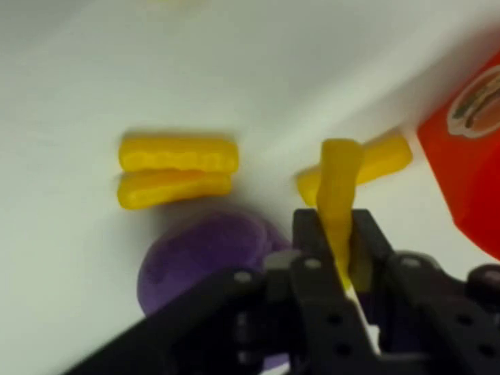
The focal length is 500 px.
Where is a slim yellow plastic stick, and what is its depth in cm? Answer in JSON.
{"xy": [341, 150], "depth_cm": 15.7}
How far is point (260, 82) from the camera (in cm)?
21.8
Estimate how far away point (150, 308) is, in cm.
22.6
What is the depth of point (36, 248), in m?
0.264
